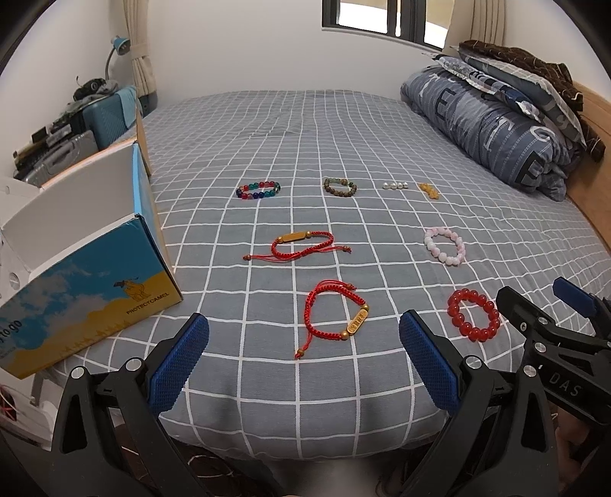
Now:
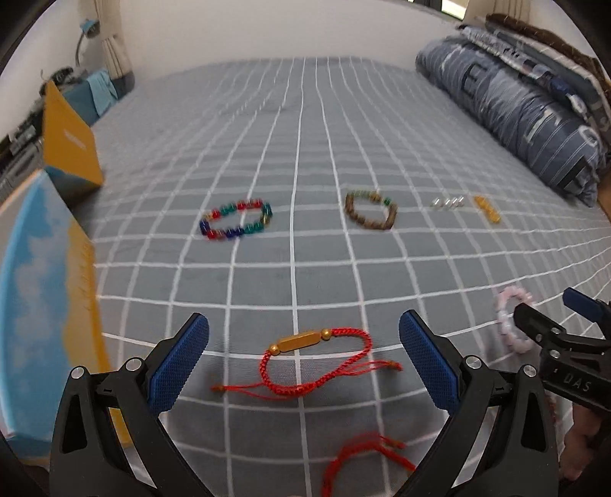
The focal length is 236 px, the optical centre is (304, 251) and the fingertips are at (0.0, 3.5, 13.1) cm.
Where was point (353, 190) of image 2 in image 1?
[330, 178]
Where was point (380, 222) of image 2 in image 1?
[344, 192]
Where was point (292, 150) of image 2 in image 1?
[293, 158]
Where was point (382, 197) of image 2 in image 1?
[348, 182]
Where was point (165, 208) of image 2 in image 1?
[210, 185]
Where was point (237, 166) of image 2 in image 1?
[256, 166]
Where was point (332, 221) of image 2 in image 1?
[315, 192]
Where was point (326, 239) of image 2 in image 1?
[311, 199]
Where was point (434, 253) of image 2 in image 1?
[379, 207]
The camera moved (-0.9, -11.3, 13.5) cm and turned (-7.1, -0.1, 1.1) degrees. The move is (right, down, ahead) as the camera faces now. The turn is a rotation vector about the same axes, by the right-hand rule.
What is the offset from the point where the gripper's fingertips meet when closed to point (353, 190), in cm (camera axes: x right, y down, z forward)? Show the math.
Same point in image 1: (330, 178)
Lens distortion: small
With the camera's turn undone = (330, 178) rotated by (7.1, 0.1, -1.1) degrees = (330, 144)
Parallax in y = 144 − 190 = -46 px
Pixels from centre = 144 − 251 = -107 px
Depth = (focal length × move down − pixels from centre × move ahead) / parallax = (236 × (-11.3) − (-107) × 13.5) / (-46) = (-2666.8 − (-1444.5)) / (-46) = -1222.3 / (-46) = 26.6 cm
Right of the camera ≈ 5.8 cm
Down from the camera ≈ -7.2 cm
From the fingertips = (right, down, depth) − fingertips = (5.8, -7.2, 26.6) − (0.0, 3.5, 13.1) = (5.8, -10.7, 13.5) cm
Is that point where the fingertips would close? no
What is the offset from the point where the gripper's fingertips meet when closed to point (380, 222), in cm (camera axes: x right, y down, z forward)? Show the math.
Same point in image 1: (344, 192)
Lens distortion: small
With the camera's turn undone = (344, 192) rotated by (7.1, 0.1, -1.1) degrees = (345, 159)
Parallax in y = 159 − 222 = -63 px
Pixels from centre = 159 − 251 = -92 px
Depth = (focal length × move down − pixels from centre × move ahead) / parallax = (236 × (-11.3) − (-92) × 13.5) / (-63) = (-2666.8 − (-1242)) / (-63) = -1424.8 / (-63) = 22.6 cm
Right of the camera ≈ 7.6 cm
Down from the camera ≈ -2.9 cm
From the fingertips = (right, down, depth) − fingertips = (7.6, -2.9, 22.6) − (0.0, 3.5, 13.1) = (7.6, -6.4, 9.5) cm
Is that point where the fingertips would close? no
